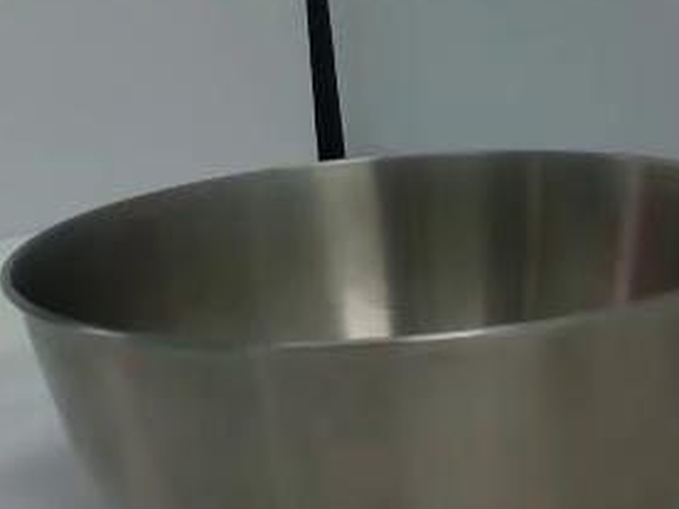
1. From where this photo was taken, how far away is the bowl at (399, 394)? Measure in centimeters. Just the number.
33.4
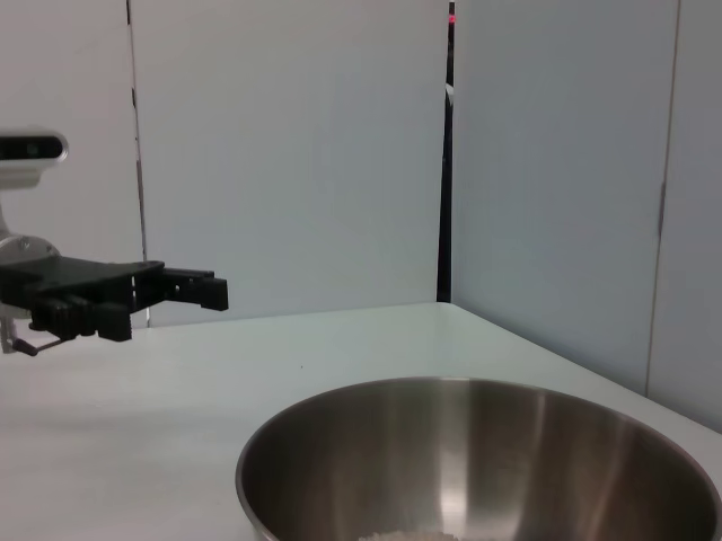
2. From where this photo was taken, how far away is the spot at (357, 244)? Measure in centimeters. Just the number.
94.3
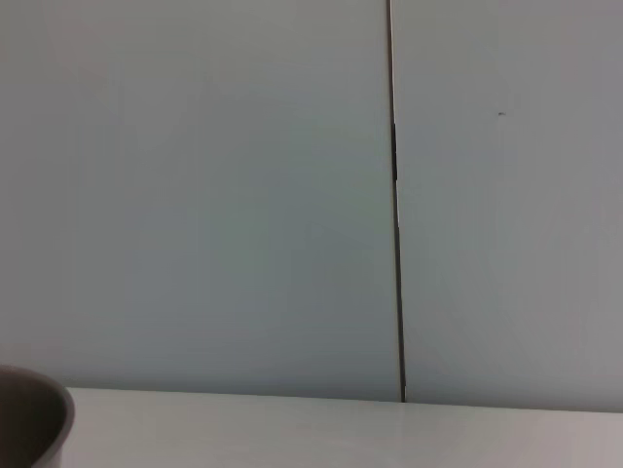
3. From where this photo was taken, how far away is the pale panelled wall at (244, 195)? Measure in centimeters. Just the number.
46.3
